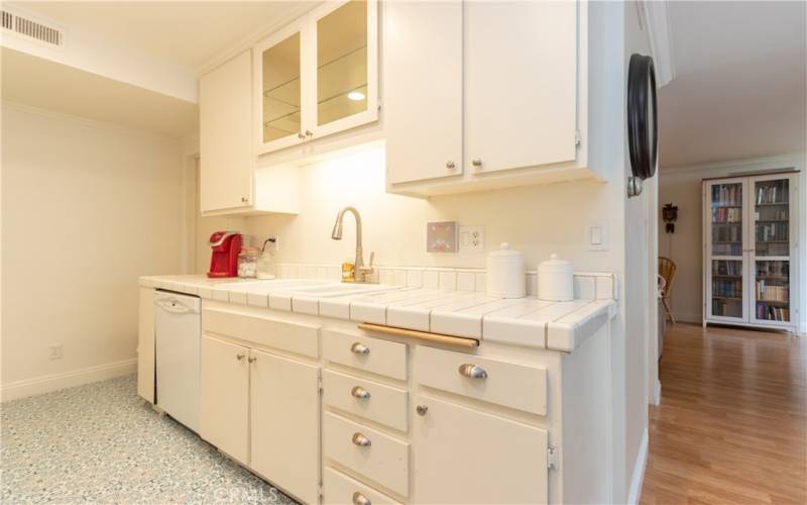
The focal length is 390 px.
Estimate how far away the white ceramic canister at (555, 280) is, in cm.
139.9
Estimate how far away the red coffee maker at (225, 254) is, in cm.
266.6
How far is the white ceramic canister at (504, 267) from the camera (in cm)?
148.0
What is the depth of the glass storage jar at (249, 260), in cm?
264.8
